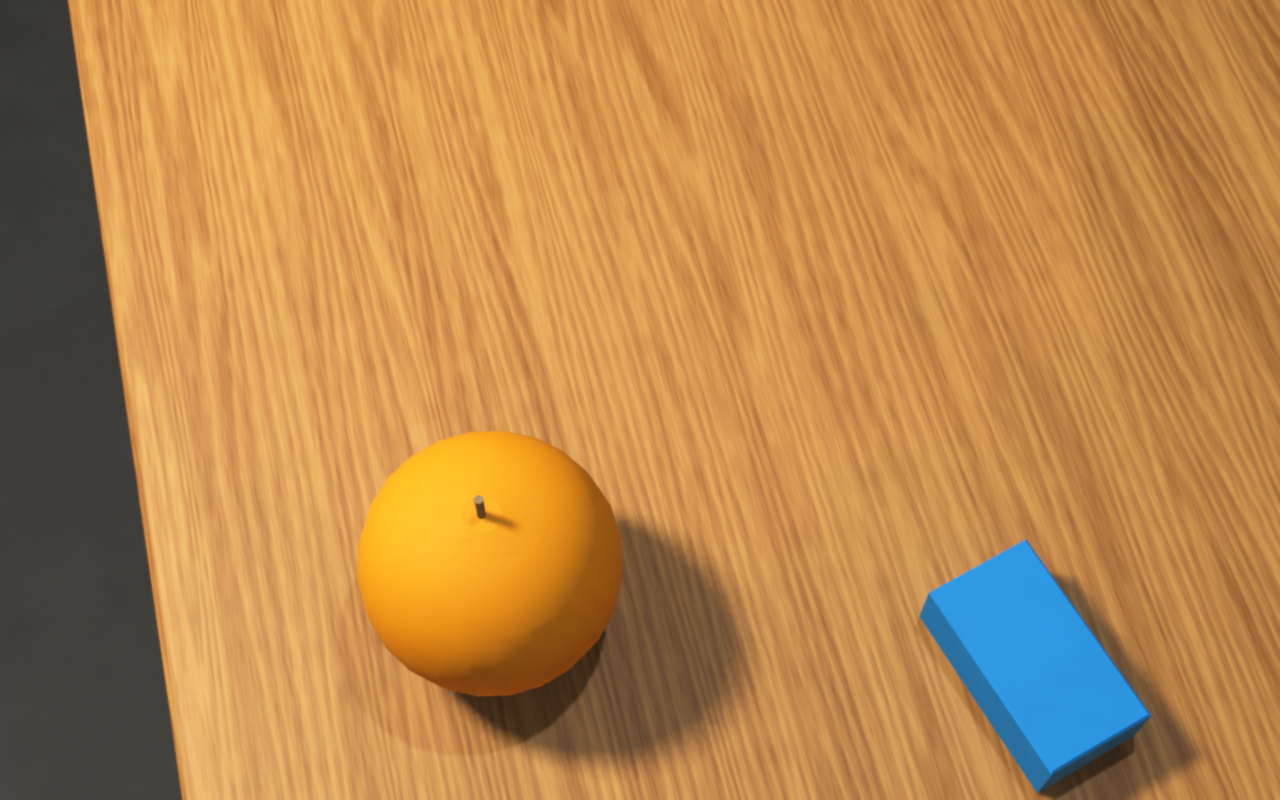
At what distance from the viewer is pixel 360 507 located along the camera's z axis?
55.8 centimetres

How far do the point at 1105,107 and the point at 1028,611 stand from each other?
200 mm

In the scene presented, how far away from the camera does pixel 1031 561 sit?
0.527m

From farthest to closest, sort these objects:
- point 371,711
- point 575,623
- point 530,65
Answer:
point 530,65 > point 371,711 > point 575,623

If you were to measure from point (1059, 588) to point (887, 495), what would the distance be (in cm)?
6.3

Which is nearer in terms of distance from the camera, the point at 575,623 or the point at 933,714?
the point at 575,623

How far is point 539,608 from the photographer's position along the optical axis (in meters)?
0.481

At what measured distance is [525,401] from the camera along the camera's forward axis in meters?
0.574

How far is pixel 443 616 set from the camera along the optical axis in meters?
0.479

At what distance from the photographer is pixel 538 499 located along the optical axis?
0.486 metres

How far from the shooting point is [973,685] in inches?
20.67

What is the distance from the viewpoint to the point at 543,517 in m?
0.484

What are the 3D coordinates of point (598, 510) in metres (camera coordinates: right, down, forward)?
(-0.011, 0.031, 0.499)

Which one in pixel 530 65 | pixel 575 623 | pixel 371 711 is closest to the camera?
pixel 575 623

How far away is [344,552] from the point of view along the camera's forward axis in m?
0.551

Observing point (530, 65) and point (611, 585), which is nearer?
point (611, 585)

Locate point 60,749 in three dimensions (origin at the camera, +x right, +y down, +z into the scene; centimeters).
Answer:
(-38.4, 23.2, 119.7)

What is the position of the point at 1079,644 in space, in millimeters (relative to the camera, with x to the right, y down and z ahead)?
(126, 70, 516)

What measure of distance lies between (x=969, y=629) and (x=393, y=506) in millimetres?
168

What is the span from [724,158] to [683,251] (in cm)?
4.0

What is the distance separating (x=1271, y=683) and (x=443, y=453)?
253 millimetres

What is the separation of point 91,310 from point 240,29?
2.488 feet
